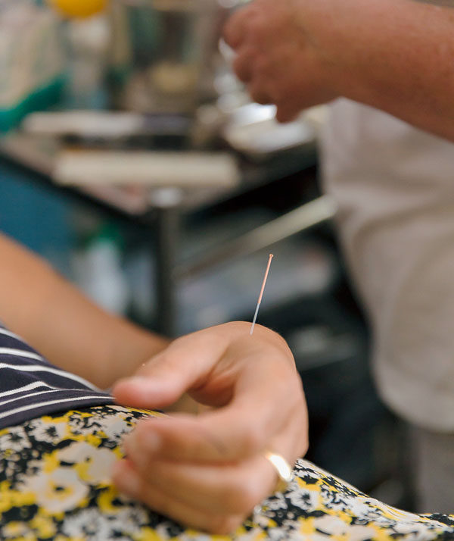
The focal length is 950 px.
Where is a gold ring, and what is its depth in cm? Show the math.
Pixel: (280, 470)
Edges: (270, 451), (286, 488)
Size in pixels = √((286 − 270)² + (488 − 451)²) = 40 px
Actual size ≈ 1.9 cm
Depth = focal length × actual size ÷ size in pixels = 950 × 1.9 ÷ 40 = 45.1 cm
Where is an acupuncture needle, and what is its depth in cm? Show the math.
Pixel: (261, 294)
Edges: (250, 333), (271, 254)
Size in pixels = √((271 − 250)² + (333 − 254)²) = 82 px
Actual size ≈ 4.6 cm
Depth = focal length × actual size ÷ size in pixels = 950 × 4.6 ÷ 82 = 53.3 cm
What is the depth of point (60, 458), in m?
0.501
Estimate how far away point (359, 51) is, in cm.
61.2
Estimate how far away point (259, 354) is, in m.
0.485
